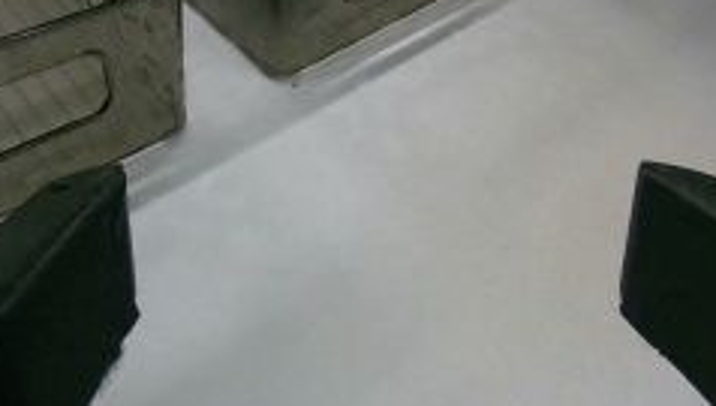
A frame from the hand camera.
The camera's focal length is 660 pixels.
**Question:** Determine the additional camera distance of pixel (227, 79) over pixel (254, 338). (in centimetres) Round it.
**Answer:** 7 cm

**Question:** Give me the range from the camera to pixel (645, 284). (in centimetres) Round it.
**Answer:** 10 cm

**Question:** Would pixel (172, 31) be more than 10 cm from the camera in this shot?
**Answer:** Yes

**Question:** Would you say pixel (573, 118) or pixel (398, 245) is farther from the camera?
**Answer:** Pixel (573, 118)

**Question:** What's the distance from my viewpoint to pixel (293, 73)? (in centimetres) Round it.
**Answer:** 30 cm

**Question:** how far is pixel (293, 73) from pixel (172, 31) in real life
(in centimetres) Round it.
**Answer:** 8 cm

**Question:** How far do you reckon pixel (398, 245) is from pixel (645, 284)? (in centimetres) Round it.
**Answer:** 16 cm

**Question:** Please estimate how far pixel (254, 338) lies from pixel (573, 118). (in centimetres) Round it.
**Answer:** 18 cm

